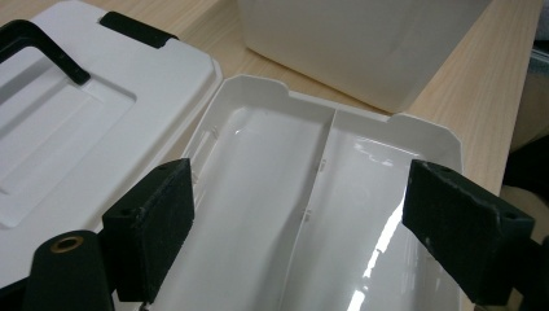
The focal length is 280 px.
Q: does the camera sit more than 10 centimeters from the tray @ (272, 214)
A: Yes
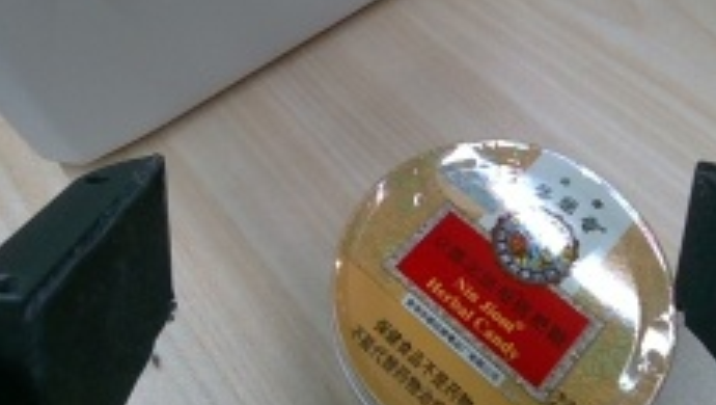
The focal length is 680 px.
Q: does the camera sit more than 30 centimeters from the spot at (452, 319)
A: No
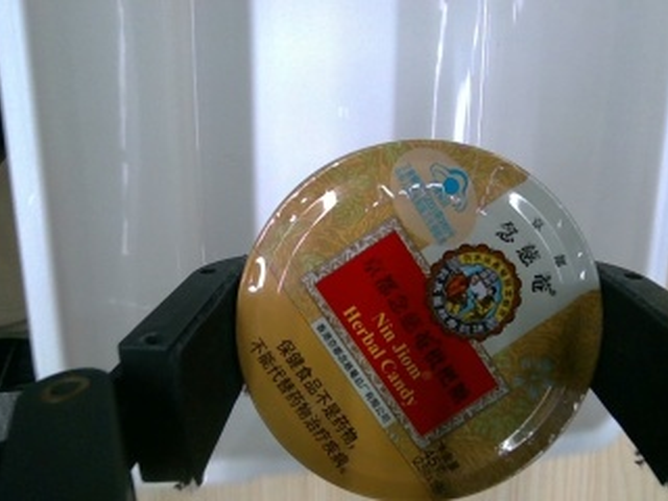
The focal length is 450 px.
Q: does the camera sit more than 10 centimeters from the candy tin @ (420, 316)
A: No
